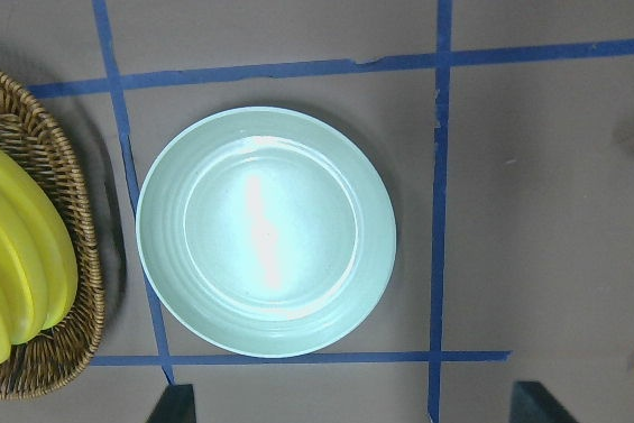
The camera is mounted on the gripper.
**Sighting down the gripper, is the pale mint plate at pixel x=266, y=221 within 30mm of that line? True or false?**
false

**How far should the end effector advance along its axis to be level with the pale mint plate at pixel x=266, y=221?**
25.8cm

